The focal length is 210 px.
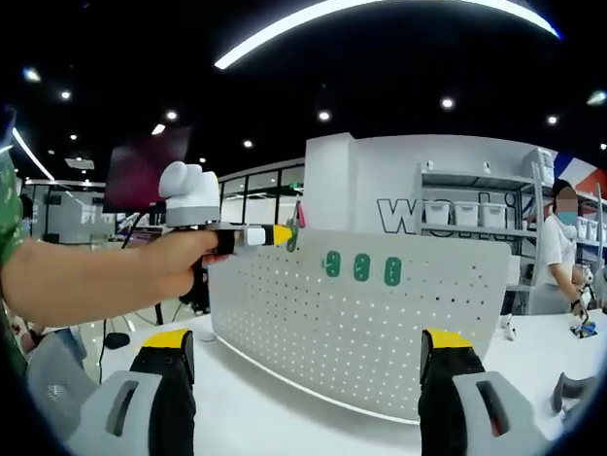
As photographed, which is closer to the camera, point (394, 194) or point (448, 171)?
point (448, 171)

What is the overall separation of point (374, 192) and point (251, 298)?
2570 mm

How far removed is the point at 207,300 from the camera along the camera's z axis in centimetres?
234.6

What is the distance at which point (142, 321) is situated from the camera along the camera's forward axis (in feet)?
5.148

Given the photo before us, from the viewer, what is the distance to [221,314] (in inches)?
21.40

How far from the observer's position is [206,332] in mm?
588

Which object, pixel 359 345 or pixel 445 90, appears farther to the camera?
pixel 445 90

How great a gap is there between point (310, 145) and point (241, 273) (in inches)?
114.30

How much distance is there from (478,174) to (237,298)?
7.700 feet

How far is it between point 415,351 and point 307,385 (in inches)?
10.20

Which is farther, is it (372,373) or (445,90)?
(445,90)

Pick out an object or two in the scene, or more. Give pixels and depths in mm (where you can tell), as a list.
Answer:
- green hook [292, 240]: 339 mm
- white perforated mounting plate [382, 328]: 289 mm
- white table [285, 415]

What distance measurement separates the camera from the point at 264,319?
0.438m

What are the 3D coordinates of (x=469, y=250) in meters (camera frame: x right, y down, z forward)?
(0.236, 0.029, 0.221)

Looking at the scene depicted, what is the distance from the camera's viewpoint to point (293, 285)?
15.46 inches

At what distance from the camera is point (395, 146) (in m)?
2.531

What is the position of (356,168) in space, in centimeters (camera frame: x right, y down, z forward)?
(77.2, -86.8, 283.6)

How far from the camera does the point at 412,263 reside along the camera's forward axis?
27.1cm
